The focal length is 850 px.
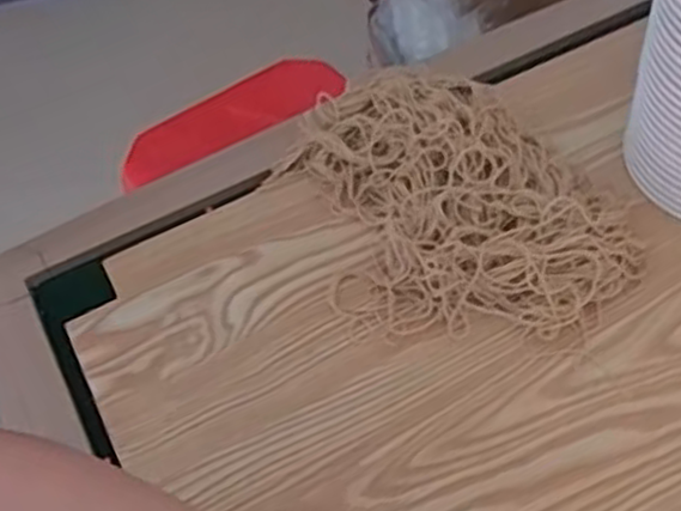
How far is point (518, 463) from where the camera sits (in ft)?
1.724

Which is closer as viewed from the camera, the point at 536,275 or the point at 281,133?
the point at 536,275

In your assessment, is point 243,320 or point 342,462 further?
point 243,320

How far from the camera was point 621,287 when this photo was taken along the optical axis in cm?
58.6

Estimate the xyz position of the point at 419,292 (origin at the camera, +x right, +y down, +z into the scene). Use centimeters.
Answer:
(5.6, 2.6, 59.9)

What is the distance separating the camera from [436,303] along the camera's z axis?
589 mm

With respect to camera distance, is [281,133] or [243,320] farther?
[281,133]

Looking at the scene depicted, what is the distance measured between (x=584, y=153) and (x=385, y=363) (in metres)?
0.250

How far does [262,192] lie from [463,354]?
8.72 inches

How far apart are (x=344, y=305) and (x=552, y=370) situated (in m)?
0.154

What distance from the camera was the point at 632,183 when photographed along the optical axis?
647mm

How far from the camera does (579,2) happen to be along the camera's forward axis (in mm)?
819

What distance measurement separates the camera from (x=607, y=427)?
1.744 ft

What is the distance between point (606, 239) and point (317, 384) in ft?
0.735

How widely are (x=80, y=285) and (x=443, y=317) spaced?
0.926 feet

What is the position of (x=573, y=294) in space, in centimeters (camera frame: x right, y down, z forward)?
(15.9, 2.7, 56.7)

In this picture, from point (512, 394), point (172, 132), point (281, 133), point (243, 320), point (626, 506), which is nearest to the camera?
point (626, 506)

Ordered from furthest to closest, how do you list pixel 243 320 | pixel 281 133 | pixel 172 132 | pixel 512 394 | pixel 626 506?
pixel 172 132, pixel 281 133, pixel 243 320, pixel 512 394, pixel 626 506

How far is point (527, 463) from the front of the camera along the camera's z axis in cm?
52.5

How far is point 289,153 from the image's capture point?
0.702 meters

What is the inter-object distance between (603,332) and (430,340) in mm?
121

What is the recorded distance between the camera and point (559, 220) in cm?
57.9

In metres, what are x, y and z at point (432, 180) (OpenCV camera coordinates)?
(0.069, -0.056, 0.627)
